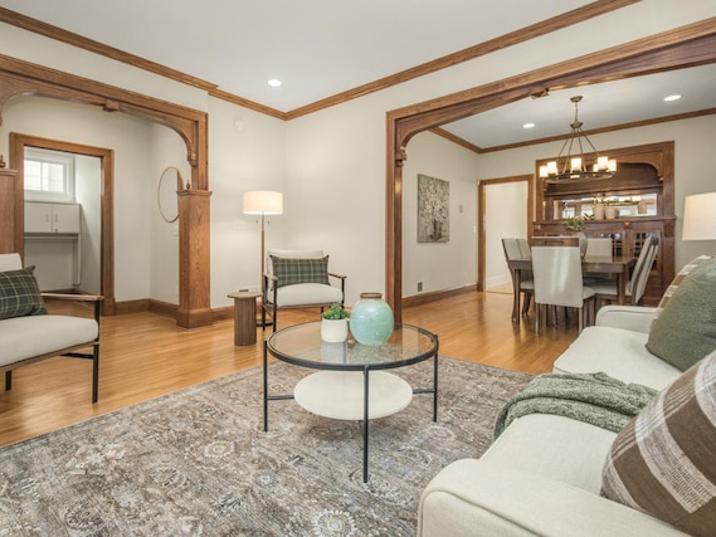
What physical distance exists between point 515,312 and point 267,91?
379 centimetres

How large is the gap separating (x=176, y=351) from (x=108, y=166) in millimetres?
2874

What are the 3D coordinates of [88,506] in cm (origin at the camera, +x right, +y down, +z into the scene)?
(-95, 84, 135)

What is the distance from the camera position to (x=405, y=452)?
5.67 ft

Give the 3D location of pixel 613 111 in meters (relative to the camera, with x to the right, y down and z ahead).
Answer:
(3.34, -2.06, 5.17)

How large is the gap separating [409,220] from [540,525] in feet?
16.9

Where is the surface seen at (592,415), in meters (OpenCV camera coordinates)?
(0.62, 0.39, 1.05)

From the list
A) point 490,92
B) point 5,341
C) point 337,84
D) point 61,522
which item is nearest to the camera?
point 61,522

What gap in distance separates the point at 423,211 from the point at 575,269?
251 centimetres

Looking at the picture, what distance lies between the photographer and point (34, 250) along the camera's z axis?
5721mm

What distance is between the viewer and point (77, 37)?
10.5 feet

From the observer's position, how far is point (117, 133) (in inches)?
189

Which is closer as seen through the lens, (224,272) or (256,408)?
(256,408)

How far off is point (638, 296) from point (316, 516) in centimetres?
398

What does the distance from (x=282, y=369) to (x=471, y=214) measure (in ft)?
17.4

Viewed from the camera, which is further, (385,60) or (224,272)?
(224,272)

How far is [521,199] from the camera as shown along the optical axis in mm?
8343

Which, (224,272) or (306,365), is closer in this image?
(306,365)

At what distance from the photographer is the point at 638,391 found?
3.87ft

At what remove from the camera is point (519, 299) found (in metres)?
4.46

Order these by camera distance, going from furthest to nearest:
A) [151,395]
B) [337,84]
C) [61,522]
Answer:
[337,84] → [151,395] → [61,522]

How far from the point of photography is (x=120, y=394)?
2.34 m

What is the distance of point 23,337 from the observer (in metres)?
1.89
